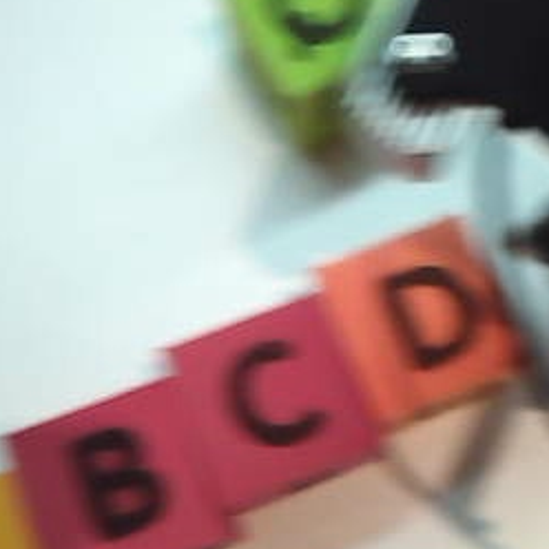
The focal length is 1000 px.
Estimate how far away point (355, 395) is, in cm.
29.4
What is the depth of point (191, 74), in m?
0.369
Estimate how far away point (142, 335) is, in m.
0.347
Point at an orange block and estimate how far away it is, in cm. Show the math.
Position in the image: (415, 308)
Edge pixels: (389, 241), (453, 399)
Size in pixels = √((453 − 389)² + (399 − 241)²) = 170 px
Real size ≈ 5.2 cm
Distance = focal length × real size / size in pixels = 1000 × 5.2 / 170 = 30.6 cm
